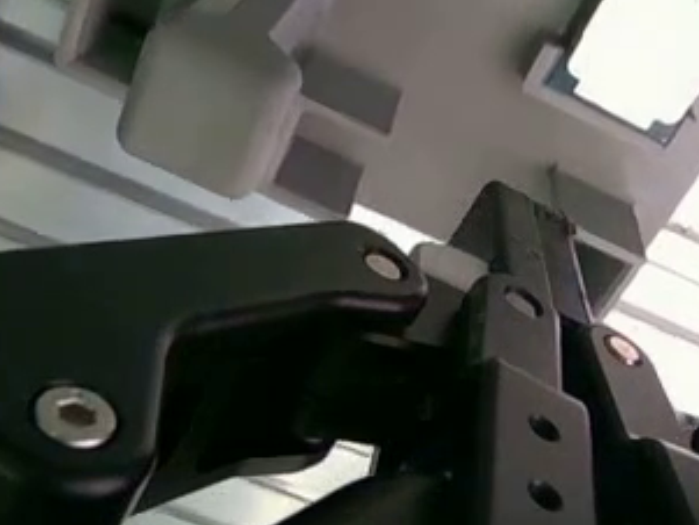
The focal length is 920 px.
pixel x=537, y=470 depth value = 8.4cm.
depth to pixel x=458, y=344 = 11.3cm.
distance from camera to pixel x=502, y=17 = 30.0cm.
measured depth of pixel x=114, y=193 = 36.3cm.
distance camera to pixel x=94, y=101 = 34.5cm.
